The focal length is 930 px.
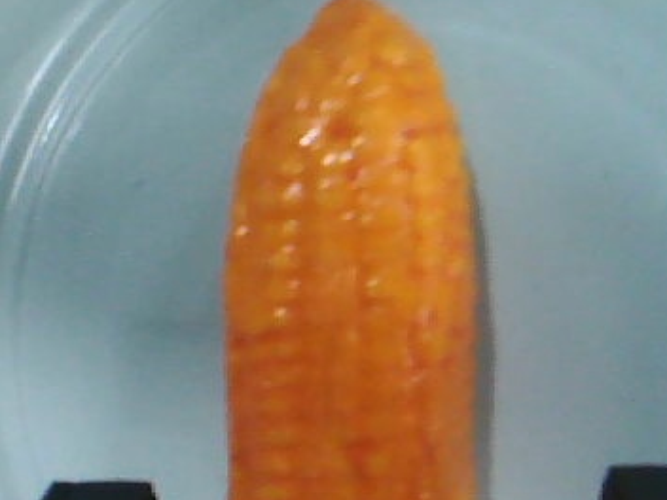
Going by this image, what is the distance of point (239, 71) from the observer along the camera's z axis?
173 millimetres

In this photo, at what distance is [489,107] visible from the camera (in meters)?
0.162

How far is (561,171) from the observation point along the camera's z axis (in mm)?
160

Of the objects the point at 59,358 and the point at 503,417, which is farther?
the point at 59,358

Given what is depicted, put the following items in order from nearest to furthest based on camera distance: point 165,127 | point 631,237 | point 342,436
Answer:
point 342,436 → point 631,237 → point 165,127

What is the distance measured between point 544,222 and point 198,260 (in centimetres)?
6.5

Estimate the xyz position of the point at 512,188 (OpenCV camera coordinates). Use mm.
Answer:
(31, -11, 162)

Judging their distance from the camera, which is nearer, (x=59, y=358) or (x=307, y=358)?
(x=307, y=358)

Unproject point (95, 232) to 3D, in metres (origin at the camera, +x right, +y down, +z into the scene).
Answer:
(-0.046, -0.003, 0.182)

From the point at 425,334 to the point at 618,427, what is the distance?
0.155 feet

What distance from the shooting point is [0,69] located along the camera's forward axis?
17.4 centimetres

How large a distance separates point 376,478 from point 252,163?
5.1cm

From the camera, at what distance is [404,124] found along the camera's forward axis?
0.137 meters

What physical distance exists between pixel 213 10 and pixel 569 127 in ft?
0.219

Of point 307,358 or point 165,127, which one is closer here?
point 307,358

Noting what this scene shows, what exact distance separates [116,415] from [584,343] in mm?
91

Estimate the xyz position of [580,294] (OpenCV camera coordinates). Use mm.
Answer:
(43, 8, 160)

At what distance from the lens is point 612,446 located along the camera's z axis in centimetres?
16.0

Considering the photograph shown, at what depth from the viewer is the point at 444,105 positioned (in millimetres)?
140

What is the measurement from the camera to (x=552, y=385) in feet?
0.533

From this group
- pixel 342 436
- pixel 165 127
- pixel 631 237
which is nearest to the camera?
pixel 342 436

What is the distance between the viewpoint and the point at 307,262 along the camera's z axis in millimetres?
139

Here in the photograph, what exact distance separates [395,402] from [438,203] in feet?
0.098
